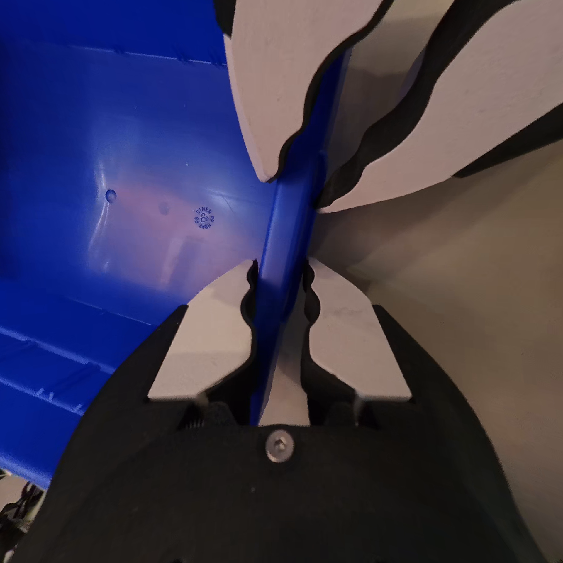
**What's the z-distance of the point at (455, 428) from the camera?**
The range from the camera to the point at (455, 428) is 5.5 centimetres.

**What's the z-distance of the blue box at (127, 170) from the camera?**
The range from the camera to the blue box at (127, 170) is 17.6 centimetres.

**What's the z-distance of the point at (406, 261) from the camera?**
The range from the camera to the point at (406, 261) is 14.4 centimetres.

